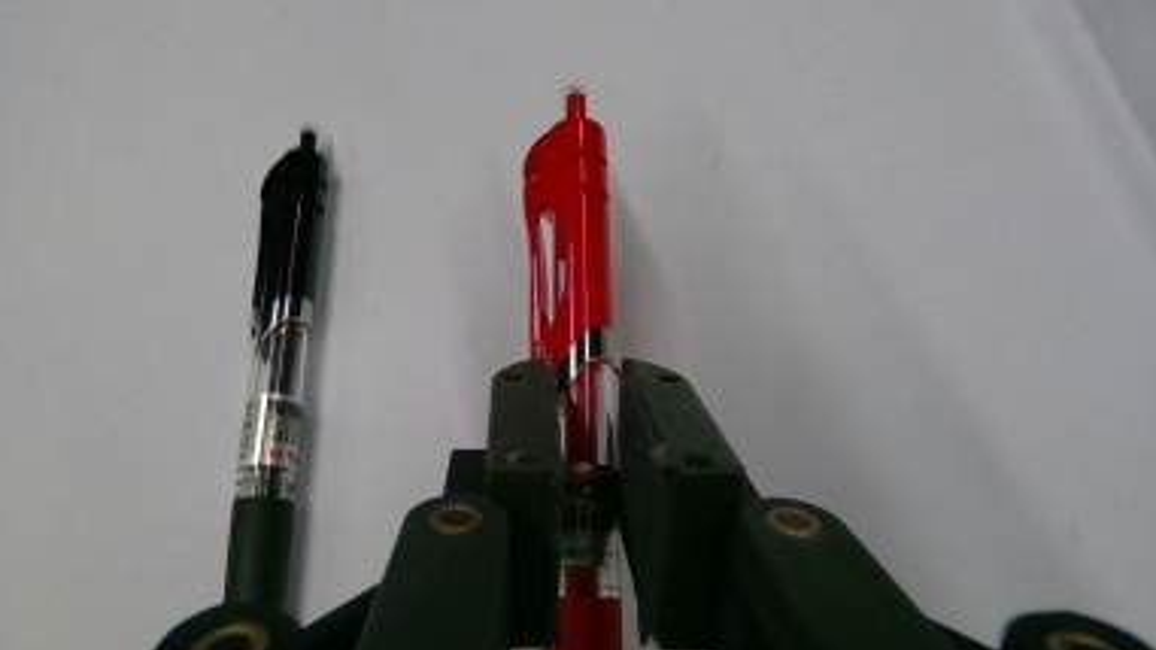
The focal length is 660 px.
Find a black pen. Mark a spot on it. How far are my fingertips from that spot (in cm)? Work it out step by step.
Where the fingertips would meet: at (570, 402), depth: about 11.2 cm
Black pen: at (292, 192), depth: about 16.0 cm
Ahead = object depth - fingertip depth = 16.0 - 11.2 = 4.8 cm
Right of the fingertips: about -6.4 cm
Down from the fingertips: about -4.8 cm
Straight-line distance = sqrt(ahead^2 + right^2 + down^2) = sqrt(4.8^2 + (-6.4)^2 + (-4.8)^2) = 9.3 cm
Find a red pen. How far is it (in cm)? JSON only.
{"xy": [565, 165], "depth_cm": 10.7}
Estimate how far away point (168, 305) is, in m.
0.16
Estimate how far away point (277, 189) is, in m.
0.16
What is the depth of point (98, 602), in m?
0.13
